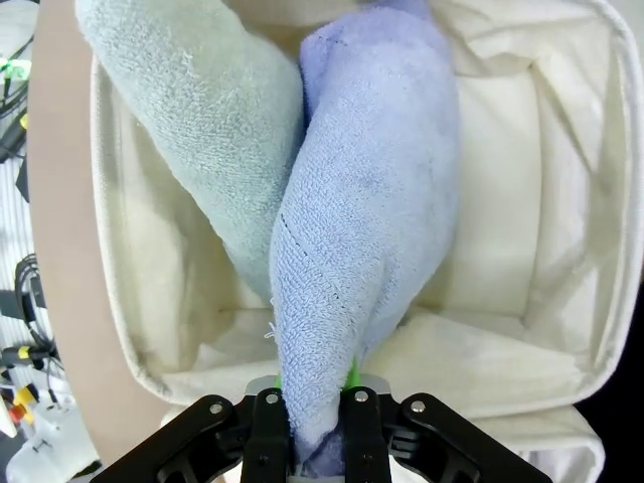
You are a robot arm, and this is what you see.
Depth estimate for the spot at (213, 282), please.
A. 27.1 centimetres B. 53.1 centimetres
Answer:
A.
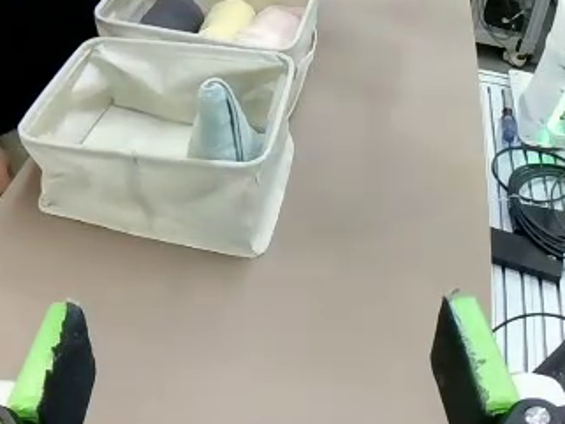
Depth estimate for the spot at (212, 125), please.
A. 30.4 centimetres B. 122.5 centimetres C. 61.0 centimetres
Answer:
C.
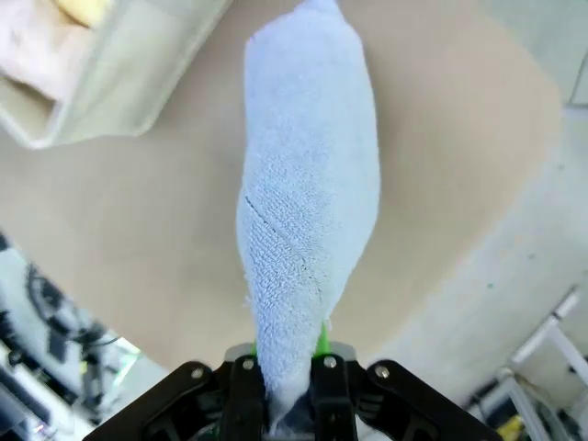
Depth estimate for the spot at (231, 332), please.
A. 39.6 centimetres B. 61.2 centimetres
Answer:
A.
